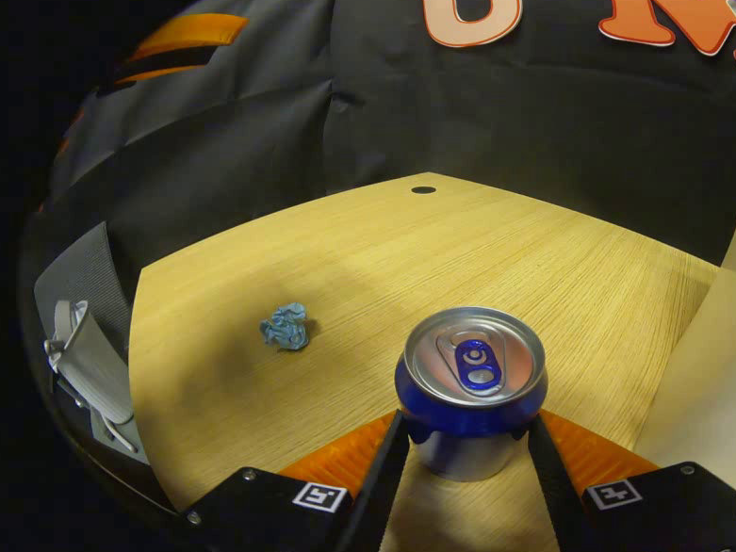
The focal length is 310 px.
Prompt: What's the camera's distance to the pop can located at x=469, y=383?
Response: 9 cm

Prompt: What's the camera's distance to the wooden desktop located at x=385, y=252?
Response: 36 cm

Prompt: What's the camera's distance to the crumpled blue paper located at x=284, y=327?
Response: 24 cm

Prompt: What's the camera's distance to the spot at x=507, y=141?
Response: 48 cm

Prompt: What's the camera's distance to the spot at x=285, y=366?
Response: 23 cm

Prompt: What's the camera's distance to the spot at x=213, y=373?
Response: 23 cm

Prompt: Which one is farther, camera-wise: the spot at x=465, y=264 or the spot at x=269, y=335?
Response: the spot at x=465, y=264

